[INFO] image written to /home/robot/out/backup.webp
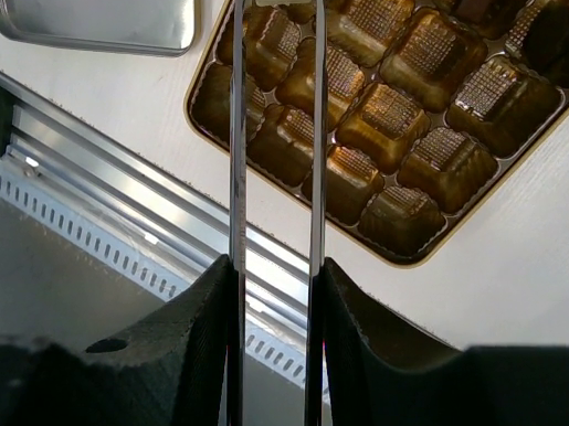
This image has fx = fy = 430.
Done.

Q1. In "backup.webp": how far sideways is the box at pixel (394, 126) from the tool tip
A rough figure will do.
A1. 7 cm right

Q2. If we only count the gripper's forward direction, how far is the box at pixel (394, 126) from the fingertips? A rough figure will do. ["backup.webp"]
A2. 13 cm

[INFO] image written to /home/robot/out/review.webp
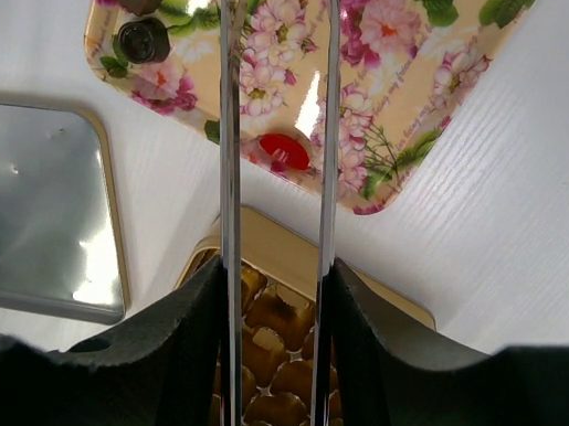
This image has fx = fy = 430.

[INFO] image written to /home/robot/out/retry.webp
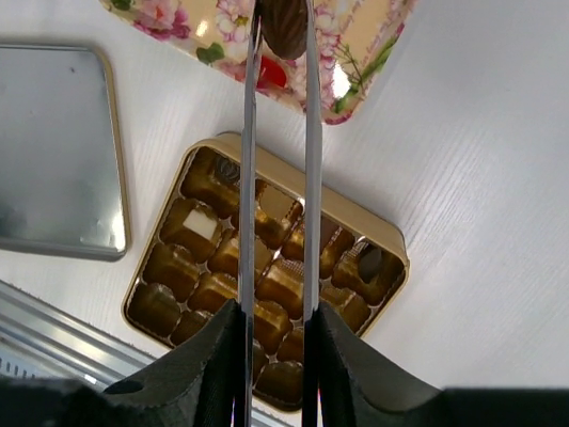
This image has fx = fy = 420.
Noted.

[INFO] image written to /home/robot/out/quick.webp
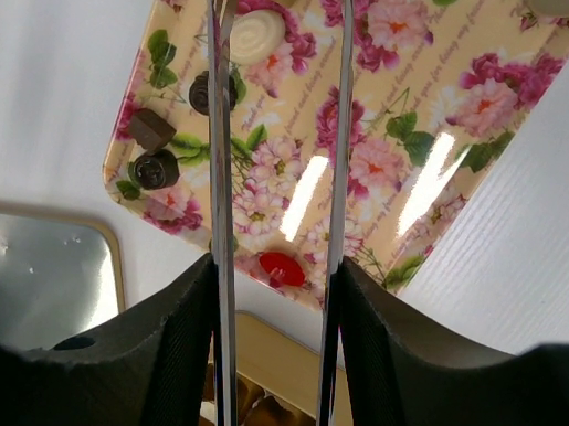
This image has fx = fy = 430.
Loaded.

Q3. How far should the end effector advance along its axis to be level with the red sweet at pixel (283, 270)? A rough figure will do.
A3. 7 cm

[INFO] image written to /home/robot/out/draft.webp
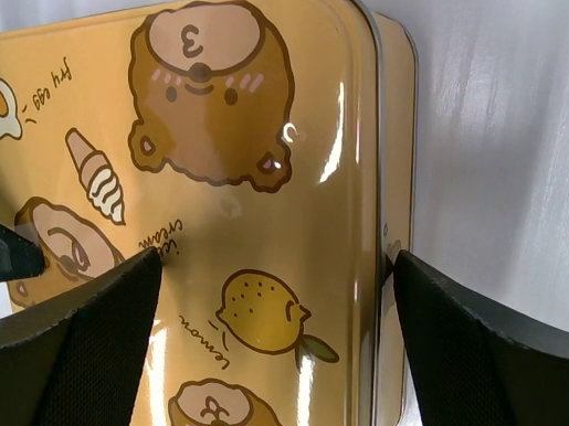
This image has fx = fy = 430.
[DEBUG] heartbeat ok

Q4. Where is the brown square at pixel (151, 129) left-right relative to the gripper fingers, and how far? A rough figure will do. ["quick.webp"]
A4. 8 cm left

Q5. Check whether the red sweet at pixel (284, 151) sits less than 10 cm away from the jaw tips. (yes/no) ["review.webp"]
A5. no

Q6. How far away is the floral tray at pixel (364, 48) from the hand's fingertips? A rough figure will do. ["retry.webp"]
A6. 22 cm

